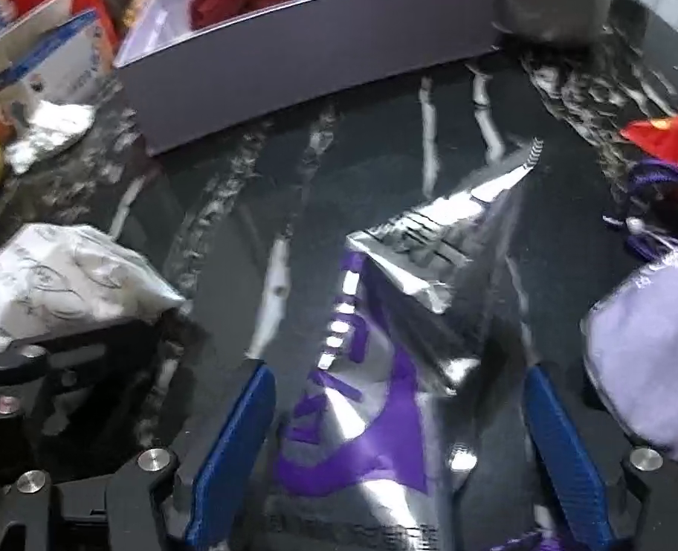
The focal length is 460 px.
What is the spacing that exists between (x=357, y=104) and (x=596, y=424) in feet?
0.662

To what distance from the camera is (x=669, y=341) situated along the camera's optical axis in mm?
91

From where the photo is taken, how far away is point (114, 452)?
0.440ft

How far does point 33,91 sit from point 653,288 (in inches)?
15.74

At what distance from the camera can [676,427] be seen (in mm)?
84

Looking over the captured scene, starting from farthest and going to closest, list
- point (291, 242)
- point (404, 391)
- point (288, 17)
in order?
point (288, 17) → point (291, 242) → point (404, 391)

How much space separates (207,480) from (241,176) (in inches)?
6.42

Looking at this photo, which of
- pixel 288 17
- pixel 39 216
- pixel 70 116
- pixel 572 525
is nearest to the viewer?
pixel 572 525

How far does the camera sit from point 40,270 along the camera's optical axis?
127mm

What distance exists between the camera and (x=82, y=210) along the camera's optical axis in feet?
0.751

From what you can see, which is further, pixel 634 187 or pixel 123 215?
pixel 123 215

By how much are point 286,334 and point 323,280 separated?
24 mm

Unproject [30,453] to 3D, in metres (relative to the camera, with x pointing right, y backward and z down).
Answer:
(-0.072, -0.083, 0.041)

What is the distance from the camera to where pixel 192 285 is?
0.174m

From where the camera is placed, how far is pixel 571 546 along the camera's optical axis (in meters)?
0.088

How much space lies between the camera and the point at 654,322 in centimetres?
9.5

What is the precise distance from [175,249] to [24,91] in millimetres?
234

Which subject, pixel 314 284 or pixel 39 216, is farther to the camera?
pixel 39 216

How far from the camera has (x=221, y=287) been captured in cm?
17.1

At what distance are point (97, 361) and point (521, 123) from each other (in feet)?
0.663

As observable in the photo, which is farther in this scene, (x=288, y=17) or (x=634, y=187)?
(x=288, y=17)

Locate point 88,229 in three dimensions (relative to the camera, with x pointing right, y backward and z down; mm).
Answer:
(-87, -142, -14)

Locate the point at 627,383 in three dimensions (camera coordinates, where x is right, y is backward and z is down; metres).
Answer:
(0.071, -0.096, 0.028)
